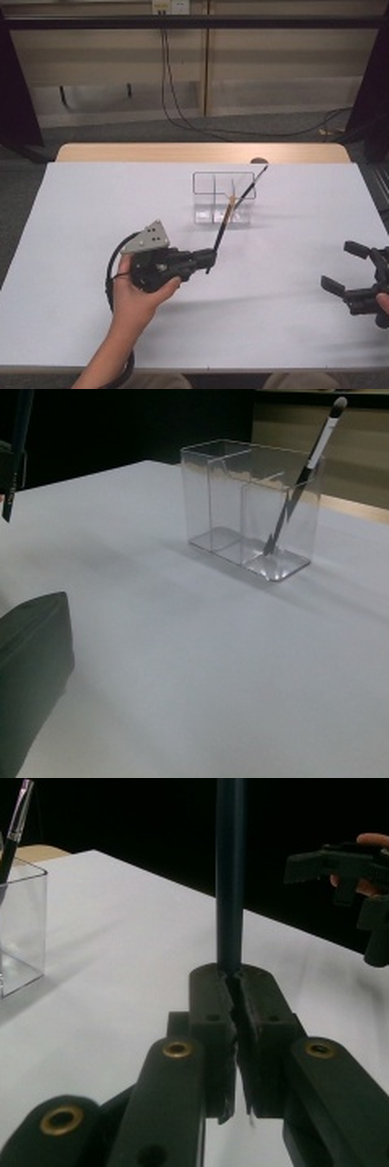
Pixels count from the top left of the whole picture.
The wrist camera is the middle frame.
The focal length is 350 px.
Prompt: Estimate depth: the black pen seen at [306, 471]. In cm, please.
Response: Looks like 27.5 cm.

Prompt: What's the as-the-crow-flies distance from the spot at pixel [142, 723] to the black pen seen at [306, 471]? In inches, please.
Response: It comes to 8.6 in.

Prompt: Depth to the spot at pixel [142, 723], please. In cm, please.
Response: Approximately 19.7 cm.

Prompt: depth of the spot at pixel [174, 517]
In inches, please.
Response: It's about 18.0 in away.

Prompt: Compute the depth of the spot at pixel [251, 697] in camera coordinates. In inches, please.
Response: 8.1 in from the camera.

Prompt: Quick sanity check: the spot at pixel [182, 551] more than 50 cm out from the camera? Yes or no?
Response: no

